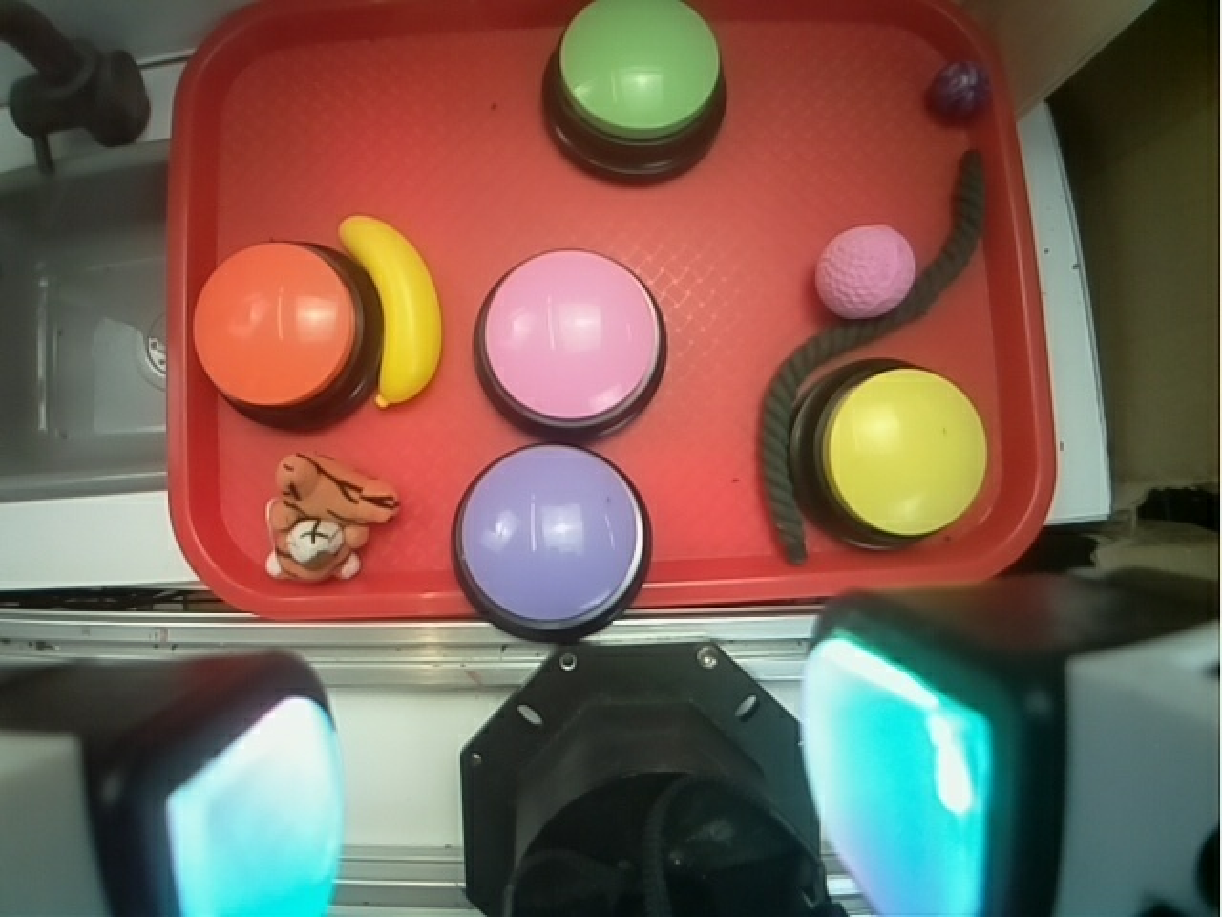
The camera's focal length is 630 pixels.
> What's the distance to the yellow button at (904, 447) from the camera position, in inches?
10.1 inches.
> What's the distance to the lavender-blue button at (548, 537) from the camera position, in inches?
10.0 inches.
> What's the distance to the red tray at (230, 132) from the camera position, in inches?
11.8 inches.
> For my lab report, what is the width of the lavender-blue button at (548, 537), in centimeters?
7.8 centimeters.
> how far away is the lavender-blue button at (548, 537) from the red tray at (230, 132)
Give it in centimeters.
25.7 centimeters.
